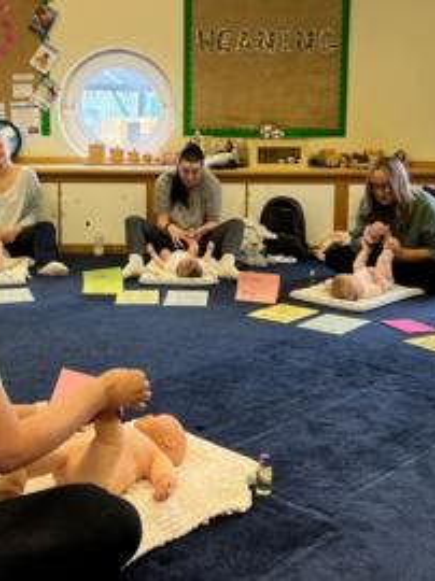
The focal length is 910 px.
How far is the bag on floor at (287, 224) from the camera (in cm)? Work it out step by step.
Opposite edges: (285, 195), (285, 256)
Real size ≈ 38.2 cm
Size in the image = 256 − 195 = 61 px
Depth = focal length × real size ÷ size in the image = 910 × 38.2 ÷ 61 = 569.9 cm
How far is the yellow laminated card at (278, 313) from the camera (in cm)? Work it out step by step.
Opposite edges: (248, 313), (316, 313)
Real size ≈ 30.4 cm
Size in the image = 316 − 248 = 68 px
Depth = focal length × real size ÷ size in the image = 910 × 30.4 ÷ 68 = 406.8 cm
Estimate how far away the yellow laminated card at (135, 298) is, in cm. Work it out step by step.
Opposite edges: (115, 297), (160, 297)
Real size ≈ 21.6 cm
Size in the image = 160 − 115 = 45 px
Depth = focal length × real size ÷ size in the image = 910 × 21.6 ÷ 45 = 436.8 cm
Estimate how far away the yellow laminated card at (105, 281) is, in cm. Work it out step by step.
Opposite edges: (82, 281), (124, 281)
Real size ≈ 21.8 cm
Size in the image = 124 − 82 = 42 px
Depth = focal length × real size ÷ size in the image = 910 × 21.8 ÷ 42 = 472.3 cm
